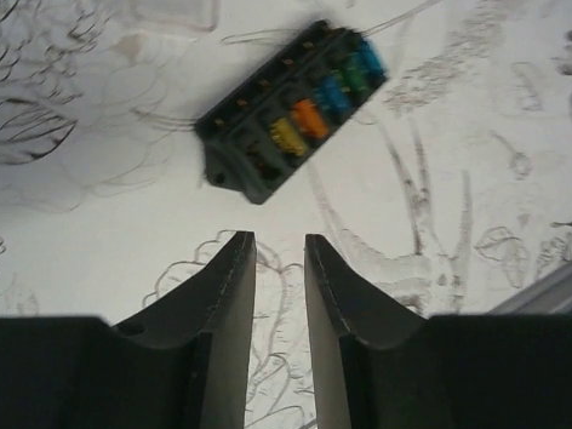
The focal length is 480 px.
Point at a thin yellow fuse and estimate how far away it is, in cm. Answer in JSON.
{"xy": [285, 135], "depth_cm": 21.6}
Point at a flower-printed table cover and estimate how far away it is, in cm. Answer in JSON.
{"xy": [53, 194], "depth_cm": 20.2}
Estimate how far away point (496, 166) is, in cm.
34.2
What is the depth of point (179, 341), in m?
0.07
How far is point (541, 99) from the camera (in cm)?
36.1
